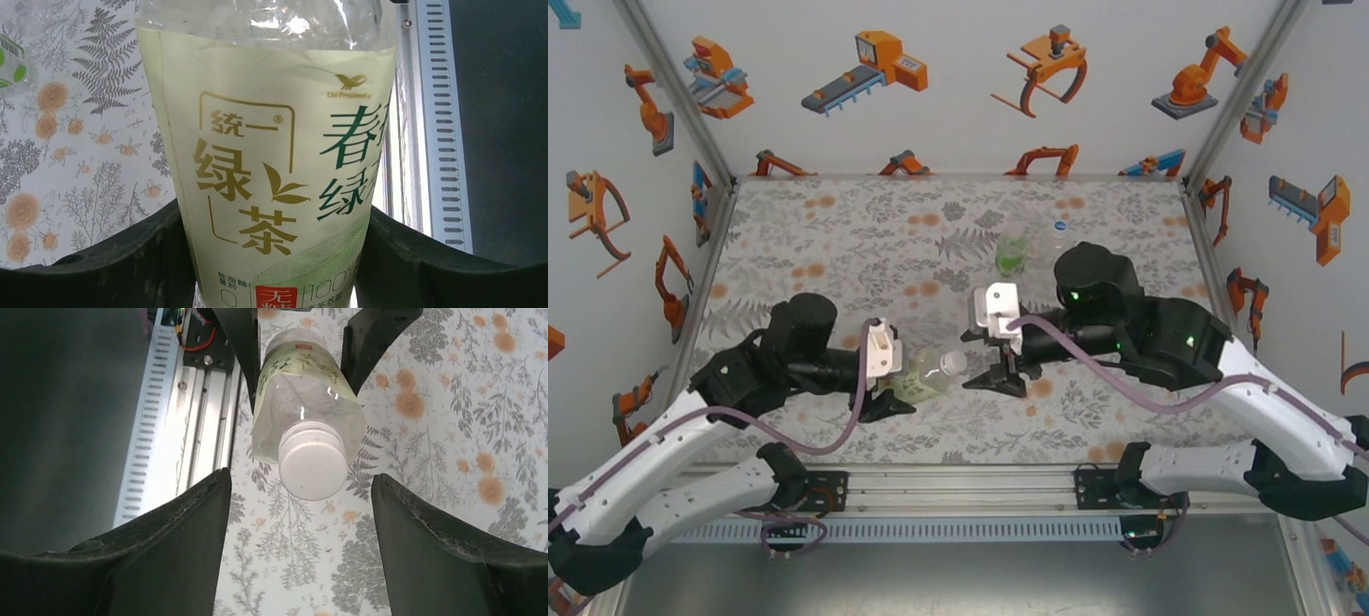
Compute the lateral displacement of the white cap @ (312, 467) from the center of the fingertips. Give it in inches.
right: 0.2 inches

How far in the gripper's pointing direction does the white cap @ (312, 467) lie beyond the fingertips (inches)?
0.4 inches

